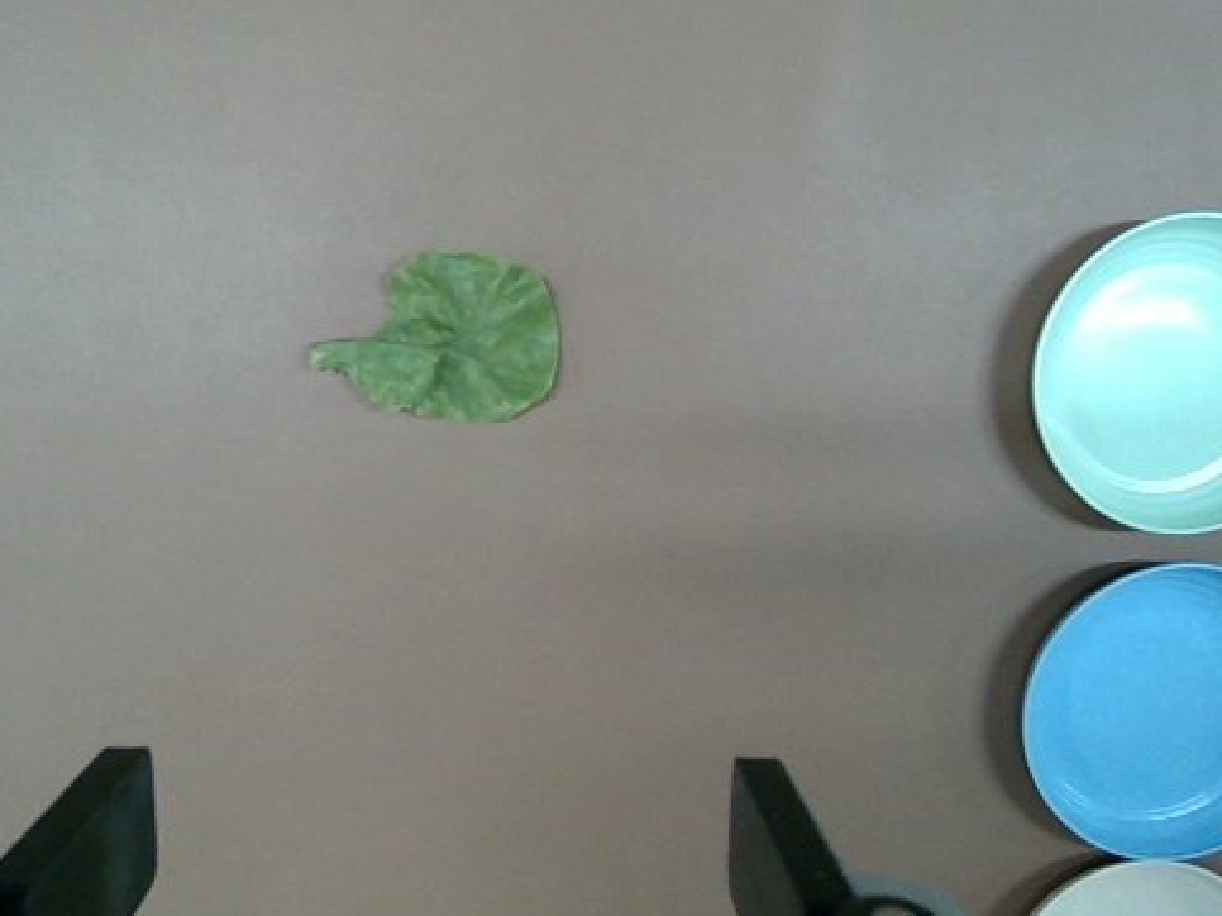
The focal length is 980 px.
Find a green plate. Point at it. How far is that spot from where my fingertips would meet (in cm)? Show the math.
Where the fingertips would meet: pixel (444, 804), depth ~ 16.4 cm
Green plate: pixel (1170, 365), depth ~ 61.2 cm
Forward = object depth - fingertip depth = 61.2 - 16.4 = 44.8 cm
Right of the fingertips ~ 42.8 cm
Down from the fingertips ~ -10.5 cm
Distance = sqrt(forward**2 + right**2 + down**2) = sqrt(44.8**2 + 42.8**2 + (-10.5)**2) = 62.8 cm
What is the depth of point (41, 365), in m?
0.595
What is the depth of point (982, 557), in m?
0.627
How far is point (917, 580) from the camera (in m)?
0.627
